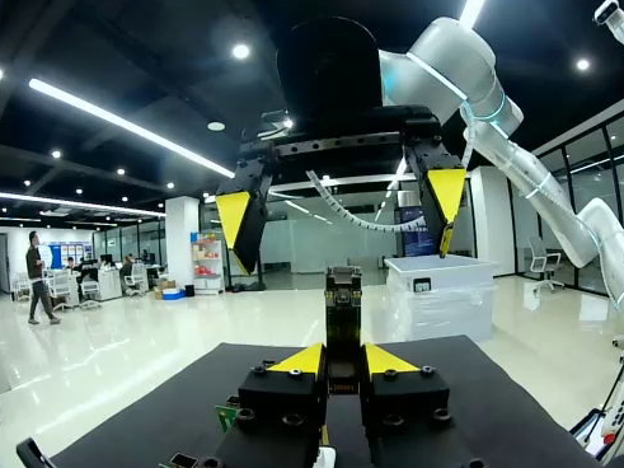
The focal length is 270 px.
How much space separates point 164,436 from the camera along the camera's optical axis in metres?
0.271

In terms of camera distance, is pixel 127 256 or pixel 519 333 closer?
pixel 519 333

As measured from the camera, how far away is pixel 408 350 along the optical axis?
570 mm

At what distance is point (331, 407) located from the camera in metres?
0.379

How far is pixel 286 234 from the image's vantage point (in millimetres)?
5759

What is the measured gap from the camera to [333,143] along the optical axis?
0.171 m

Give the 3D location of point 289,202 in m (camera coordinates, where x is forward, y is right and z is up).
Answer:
(5.804, -0.505, 0.676)

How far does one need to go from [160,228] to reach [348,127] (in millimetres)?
7100

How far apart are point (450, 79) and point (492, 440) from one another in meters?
0.464

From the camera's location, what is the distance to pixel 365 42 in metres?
0.136

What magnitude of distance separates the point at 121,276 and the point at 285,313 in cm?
440.6

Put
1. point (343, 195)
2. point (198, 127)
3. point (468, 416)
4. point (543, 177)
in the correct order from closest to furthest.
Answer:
point (468, 416), point (543, 177), point (198, 127), point (343, 195)

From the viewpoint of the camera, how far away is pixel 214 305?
475.3cm

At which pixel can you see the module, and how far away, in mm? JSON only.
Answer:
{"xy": [345, 309], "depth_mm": 100}

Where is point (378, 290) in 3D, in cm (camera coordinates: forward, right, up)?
(478.5, 121.4, -105.2)

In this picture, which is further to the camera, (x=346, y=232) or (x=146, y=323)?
(x=346, y=232)

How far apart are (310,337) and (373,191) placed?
325.6 cm

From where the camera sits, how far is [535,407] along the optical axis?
226mm
